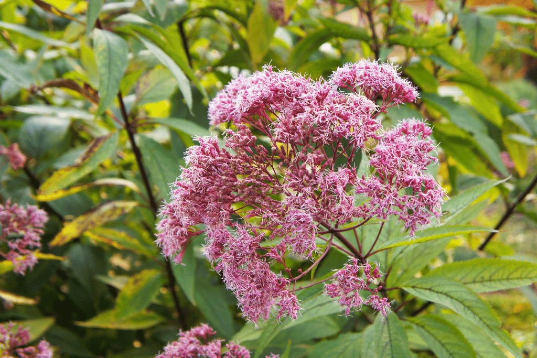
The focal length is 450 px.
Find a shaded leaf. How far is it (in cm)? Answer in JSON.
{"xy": [92, 220], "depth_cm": 38.9}
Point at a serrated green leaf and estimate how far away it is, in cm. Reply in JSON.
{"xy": [433, 234], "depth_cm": 24.8}
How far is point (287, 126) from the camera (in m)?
0.25
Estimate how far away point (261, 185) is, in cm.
25.8
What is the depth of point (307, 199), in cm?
23.8
